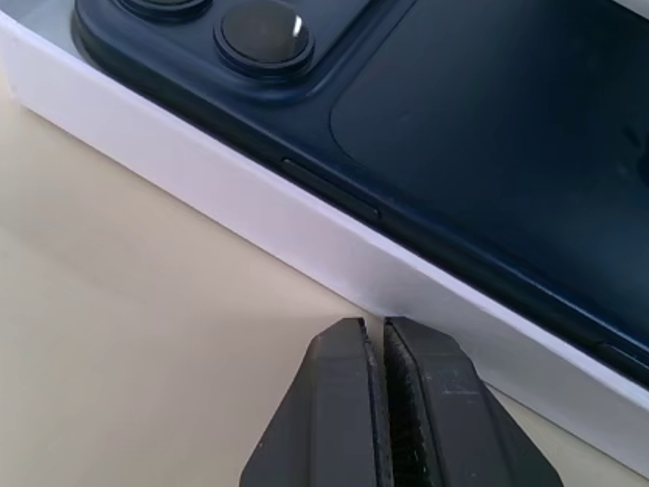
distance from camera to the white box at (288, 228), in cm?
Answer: 9.6 centimeters
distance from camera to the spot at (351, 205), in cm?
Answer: 9.0 centimeters
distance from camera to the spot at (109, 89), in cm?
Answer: 9.2 centimeters
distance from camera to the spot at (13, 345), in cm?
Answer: 9.2 centimeters
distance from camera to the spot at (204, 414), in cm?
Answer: 9.3 centimeters
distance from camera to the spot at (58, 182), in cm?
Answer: 10.5 centimeters
